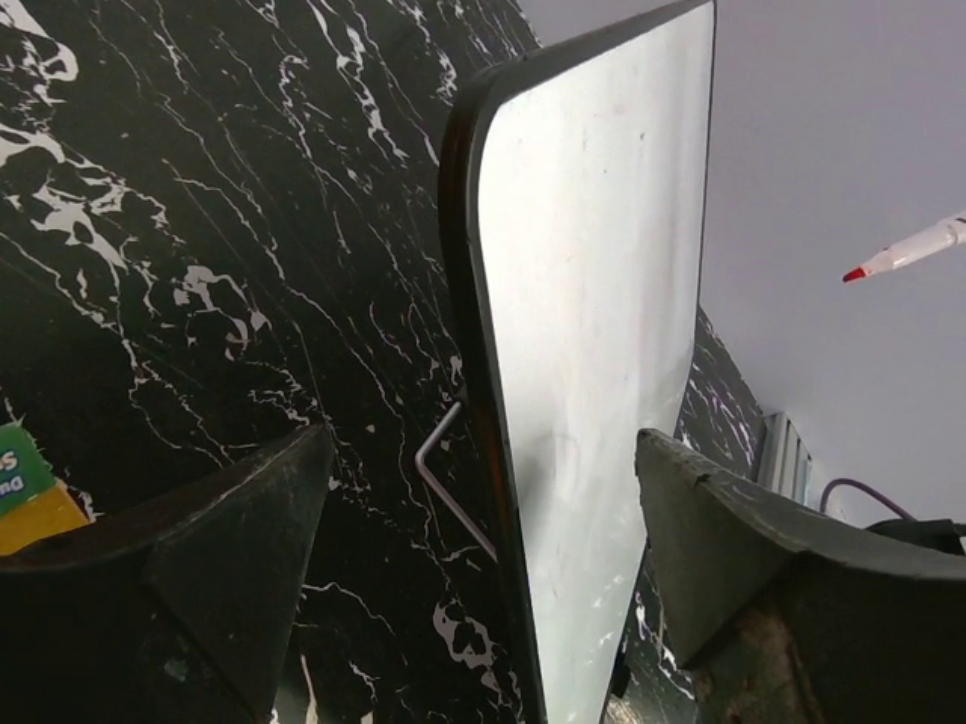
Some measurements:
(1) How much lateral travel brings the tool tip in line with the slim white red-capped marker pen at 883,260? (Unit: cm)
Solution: Measured sideways from the fingers, the position of the slim white red-capped marker pen at 883,260 is 14.1cm right.
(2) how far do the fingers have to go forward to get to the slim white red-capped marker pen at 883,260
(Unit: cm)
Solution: The approach depth from the fingertips to the slim white red-capped marker pen at 883,260 is about 8.0cm.
